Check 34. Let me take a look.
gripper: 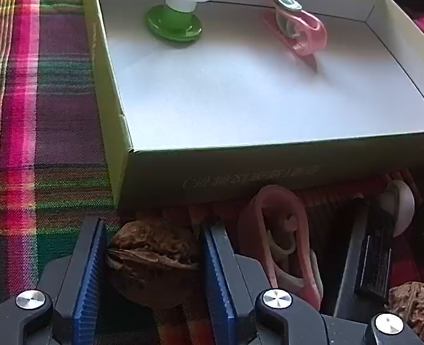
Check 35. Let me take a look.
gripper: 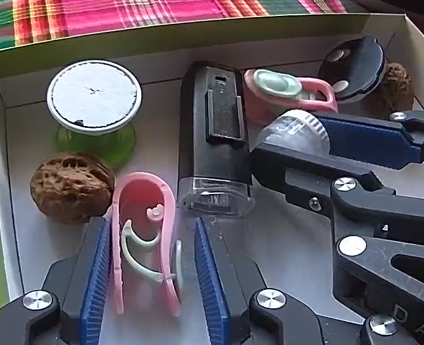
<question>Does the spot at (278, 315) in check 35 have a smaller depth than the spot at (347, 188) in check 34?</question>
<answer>yes</answer>
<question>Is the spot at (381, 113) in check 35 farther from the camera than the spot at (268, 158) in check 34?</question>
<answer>yes</answer>
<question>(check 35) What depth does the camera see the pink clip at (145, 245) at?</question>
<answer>about 12.3 cm</answer>
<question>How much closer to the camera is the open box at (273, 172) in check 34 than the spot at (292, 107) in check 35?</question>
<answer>2.2 cm</answer>
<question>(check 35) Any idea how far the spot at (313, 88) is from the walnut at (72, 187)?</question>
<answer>about 11.6 cm</answer>
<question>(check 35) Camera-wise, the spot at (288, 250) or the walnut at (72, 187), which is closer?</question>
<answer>the walnut at (72, 187)</answer>
